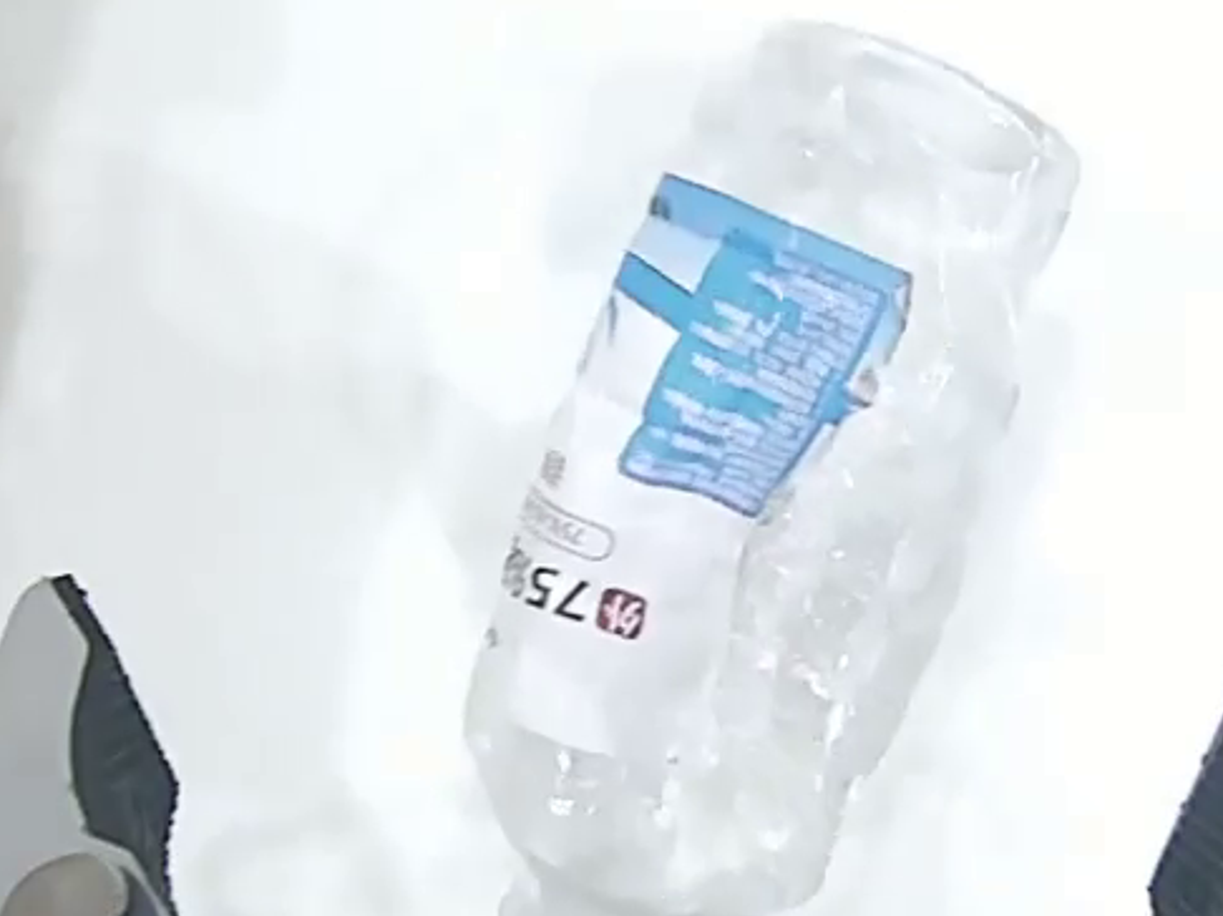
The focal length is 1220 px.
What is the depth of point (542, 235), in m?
0.234
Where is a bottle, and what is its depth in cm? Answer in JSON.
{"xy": [733, 559], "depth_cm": 19.0}
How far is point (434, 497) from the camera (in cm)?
23.8
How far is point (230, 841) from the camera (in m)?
0.242
